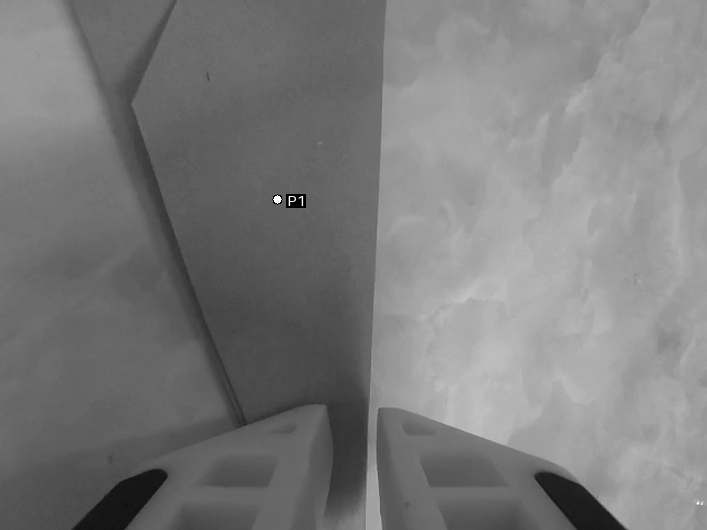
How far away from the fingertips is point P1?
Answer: 2 inches.
